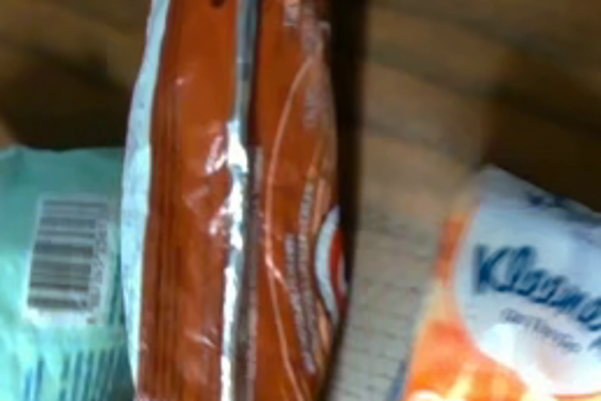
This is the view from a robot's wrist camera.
Of the barcode at x=71, y=234 and the packet at x=578, y=320, the narrower object in reality is the barcode.
The way the packet at x=578, y=320 must go, vertically in the frame, to land at the barcode at x=71, y=234 is up.
The horizontal direction the packet at x=578, y=320 must move in the image to reach the barcode at x=71, y=234 is left.
